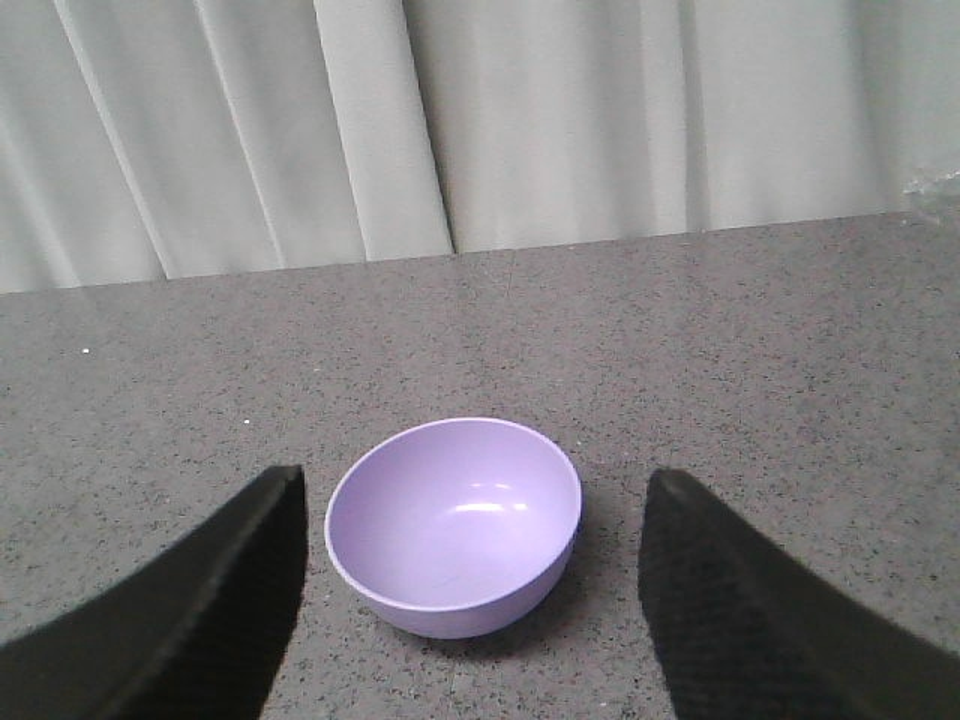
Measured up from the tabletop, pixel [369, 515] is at 0.040 m.
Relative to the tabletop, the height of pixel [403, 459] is 0.051 m.
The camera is 0.329 m above the tabletop.
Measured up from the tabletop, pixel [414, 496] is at 0.031 m.
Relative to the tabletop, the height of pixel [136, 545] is 0.000 m.
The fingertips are 0.240 m off the tabletop.
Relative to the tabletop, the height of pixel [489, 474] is 0.032 m.
